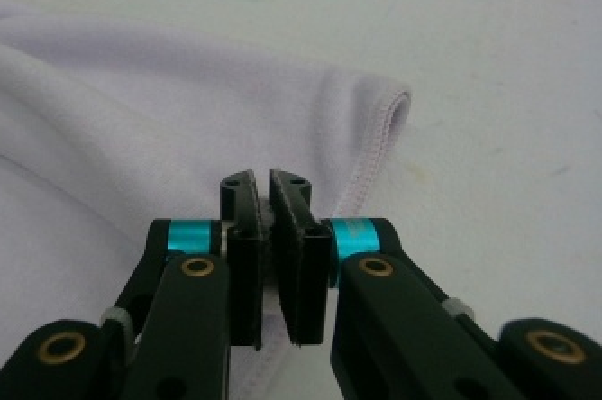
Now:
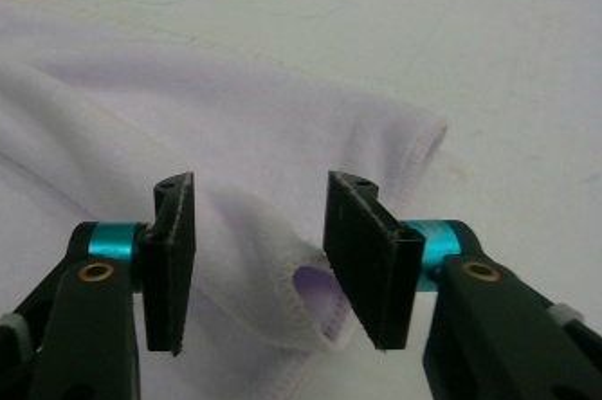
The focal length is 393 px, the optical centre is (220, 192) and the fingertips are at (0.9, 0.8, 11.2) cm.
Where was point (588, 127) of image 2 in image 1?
[557, 110]
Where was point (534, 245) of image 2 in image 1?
[499, 253]
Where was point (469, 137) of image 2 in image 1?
[428, 129]
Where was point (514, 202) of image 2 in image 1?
[477, 203]
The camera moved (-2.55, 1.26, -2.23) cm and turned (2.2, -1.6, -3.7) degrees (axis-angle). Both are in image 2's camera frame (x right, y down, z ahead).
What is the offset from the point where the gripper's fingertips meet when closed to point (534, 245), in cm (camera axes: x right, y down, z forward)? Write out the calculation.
Same point in image 1: (499, 253)
Lens distortion: small
Corrected for the turn = (499, 253) rotated by (-2.2, 1.6, 3.7) degrees = (513, 289)
Parallax in y = 289 - 245 = 44 px
Pixels from centre = 289 - 192 = 97 px
Depth = (focal length · move down - pixels from centre · move ahead) / parallax = (393 · 1.26 - 97 · (-2.23)) / 44 = (495.18 - (-216.31)) / 44 = 711.49 / 44 = 16.2 cm
Right of the camera ≈ 13.1 cm
Down from the camera ≈ 2.3 cm
From the fingertips = (right, down, depth) - fingertips = (13.1, 2.3, 16.2) - (0.9, 0.8, 11.2) = (12.2, 1.5, 5.0) cm
Would the fingertips close on that exact spot? no
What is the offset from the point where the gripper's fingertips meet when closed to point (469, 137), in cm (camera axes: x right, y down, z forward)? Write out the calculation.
Same point in image 1: (428, 129)
Lens distortion: small
Corrected for the turn = (428, 129) rotated by (-2.2, 1.6, 3.7) degrees = (444, 158)
Parallax in x = 444 - 469 = -25 px
Pixels from centre = 444 - 220 = 224 px
Depth = (focal length · move right - pixels from centre · move ahead) / parallax = (393 · (-2.55) - 224 · (-2.23)) / (-25) = (-1002.15 - (-499.52)) / (-25) = -502.63 / (-25) = 20.1 cm
Right of the camera = (x - centre x) · depth / focal length = (469 - 220) · 20.1 / 393 = 12.7 cm
Down from the camera = (y - centre y) · depth / focal length = (137 - 192) · 20.1 / 393 = -2.8 cm
From the fingertips = (right, down, depth) - fingertips = (12.7, -2.8, 20.1) - (0.9, 0.8, 11.2) = (11.8, -3.6, 8.9) cm
Would the fingertips close on that exact spot? no
